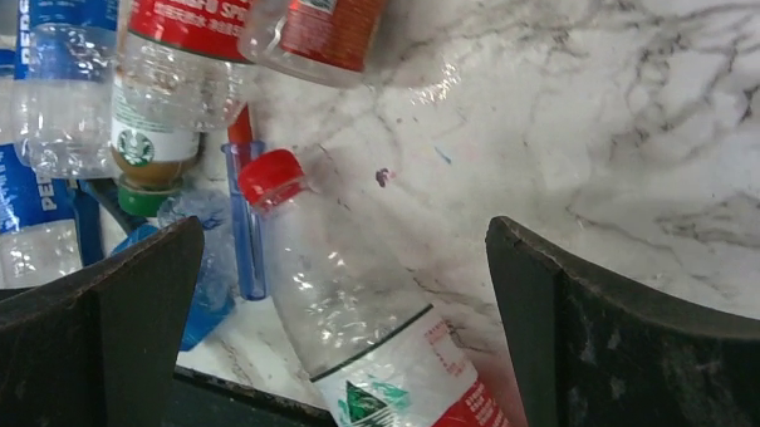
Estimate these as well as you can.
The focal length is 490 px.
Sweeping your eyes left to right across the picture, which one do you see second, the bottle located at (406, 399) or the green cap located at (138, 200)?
The bottle.

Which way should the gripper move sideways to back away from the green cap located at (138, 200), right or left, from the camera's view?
Right.

